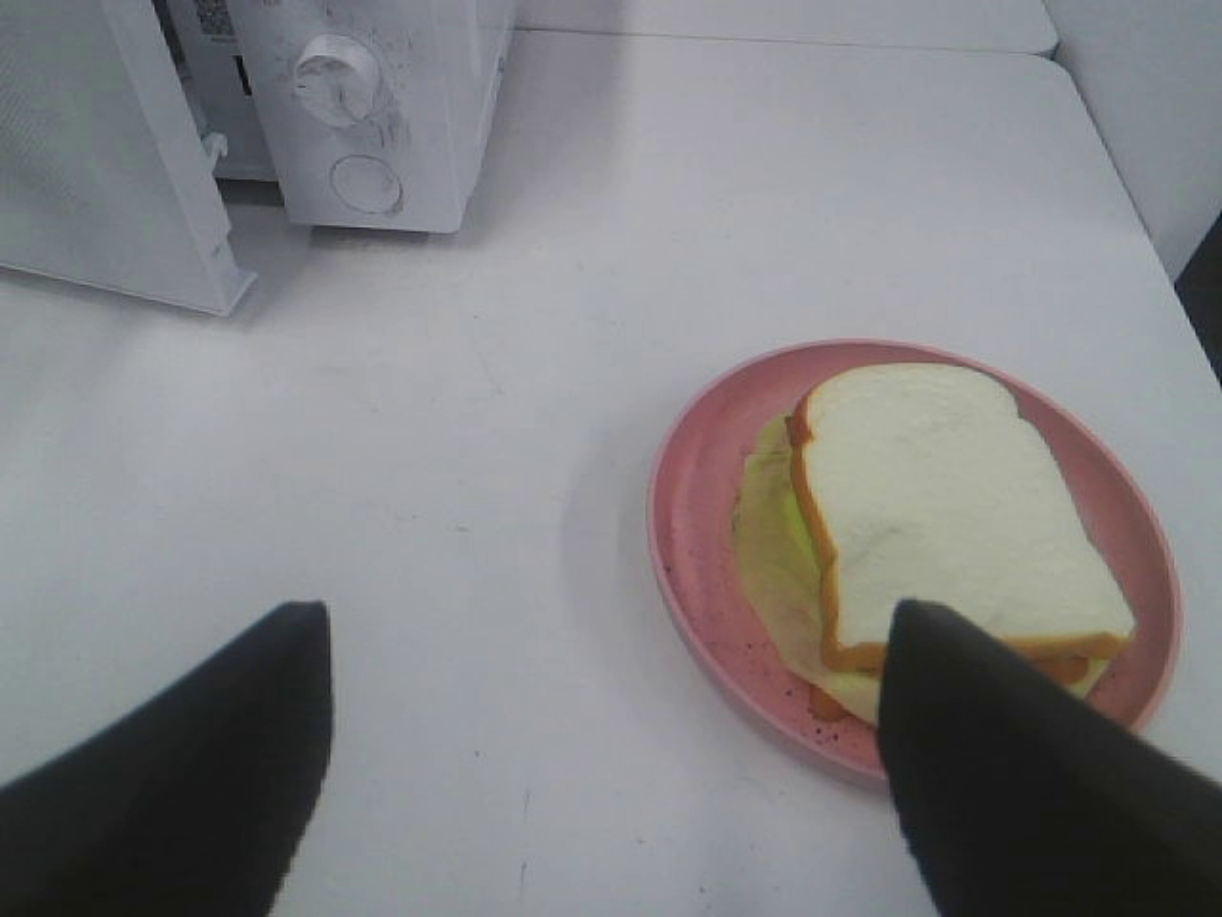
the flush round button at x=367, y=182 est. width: 36 mm.
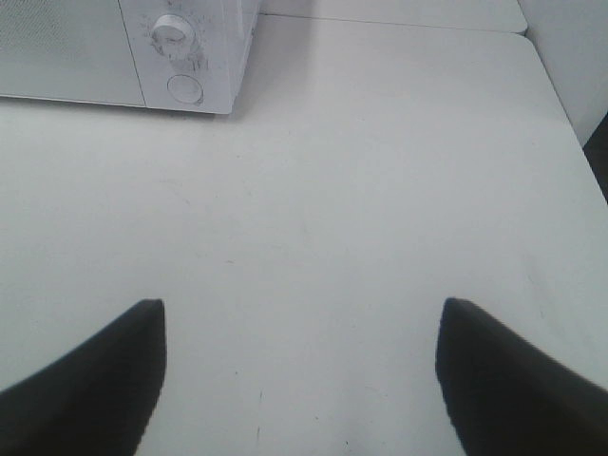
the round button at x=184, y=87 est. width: 35 mm.
